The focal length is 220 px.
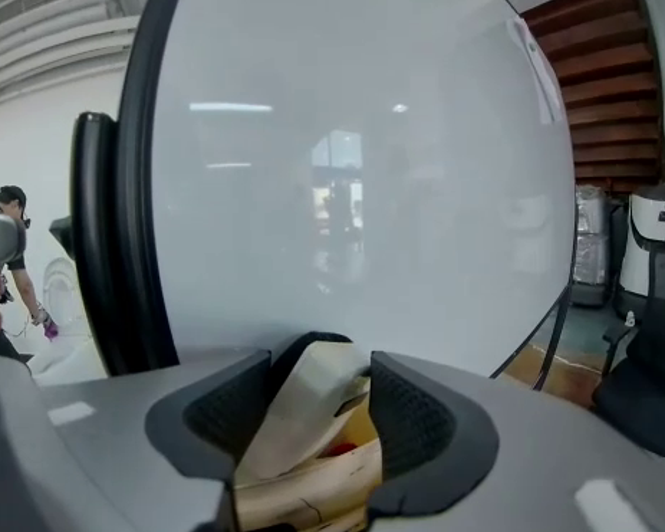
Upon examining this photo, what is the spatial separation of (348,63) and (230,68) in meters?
0.077

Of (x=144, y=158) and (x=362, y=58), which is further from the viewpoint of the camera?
(x=362, y=58)

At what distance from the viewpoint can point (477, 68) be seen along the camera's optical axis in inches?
6.95

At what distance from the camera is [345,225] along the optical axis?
133 mm

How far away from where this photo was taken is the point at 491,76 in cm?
19.4

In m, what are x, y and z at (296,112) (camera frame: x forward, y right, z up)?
(0.103, -0.020, 0.086)

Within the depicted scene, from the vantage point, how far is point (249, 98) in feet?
0.297

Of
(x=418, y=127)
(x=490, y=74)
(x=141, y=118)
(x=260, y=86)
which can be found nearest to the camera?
(x=141, y=118)

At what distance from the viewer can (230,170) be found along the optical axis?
100mm

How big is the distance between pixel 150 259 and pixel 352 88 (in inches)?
6.55

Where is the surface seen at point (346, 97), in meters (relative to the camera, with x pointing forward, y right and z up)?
(0.114, 0.010, 0.106)

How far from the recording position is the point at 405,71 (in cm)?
12.9

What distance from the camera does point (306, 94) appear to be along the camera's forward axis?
103mm

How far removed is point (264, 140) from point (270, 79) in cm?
3.6

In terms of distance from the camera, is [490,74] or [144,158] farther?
[490,74]

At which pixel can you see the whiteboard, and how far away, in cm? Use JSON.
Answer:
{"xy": [346, 141], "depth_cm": 12.1}

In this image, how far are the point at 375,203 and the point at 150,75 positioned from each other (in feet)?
0.505

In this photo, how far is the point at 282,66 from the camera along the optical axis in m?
0.093
